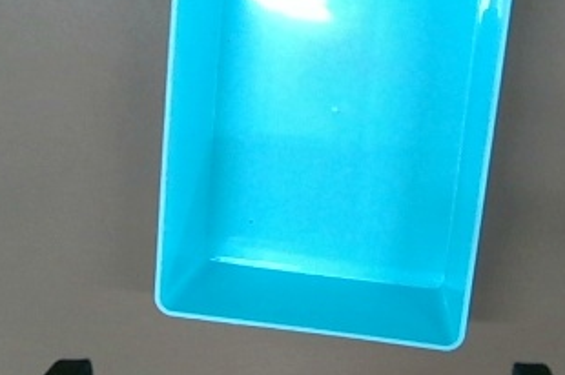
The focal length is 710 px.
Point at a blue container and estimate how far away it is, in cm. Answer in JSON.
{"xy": [338, 30], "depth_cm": 61.0}
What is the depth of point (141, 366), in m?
0.675
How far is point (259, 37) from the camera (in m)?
0.616
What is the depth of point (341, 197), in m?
0.633
